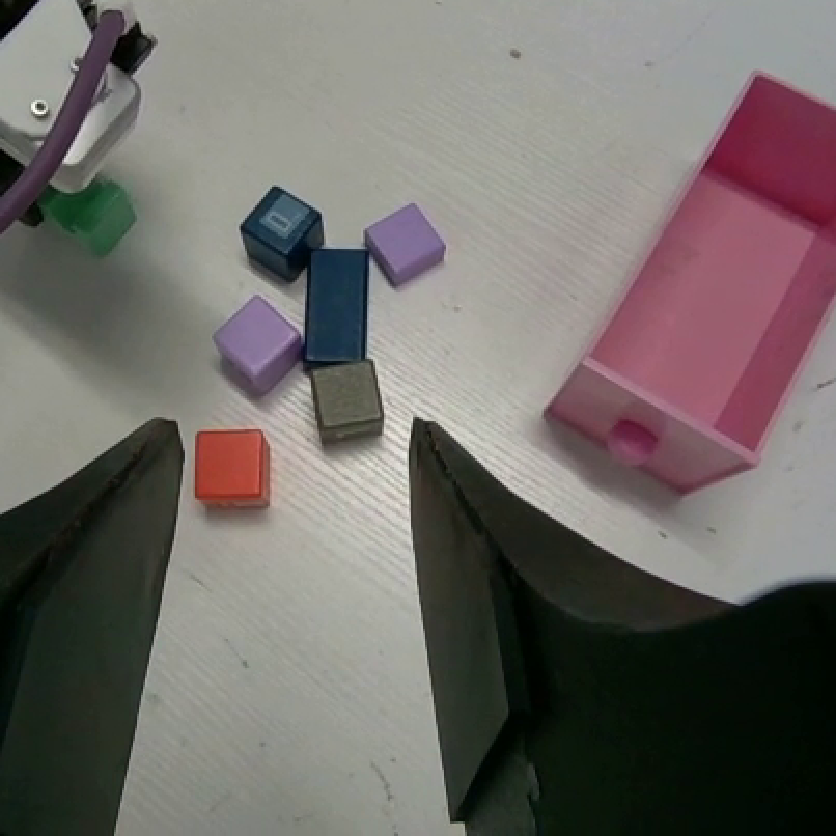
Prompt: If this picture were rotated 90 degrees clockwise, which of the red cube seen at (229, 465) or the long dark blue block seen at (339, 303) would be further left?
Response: The red cube

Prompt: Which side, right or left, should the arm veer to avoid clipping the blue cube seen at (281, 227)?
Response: Right

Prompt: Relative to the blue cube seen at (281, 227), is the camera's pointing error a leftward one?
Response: No

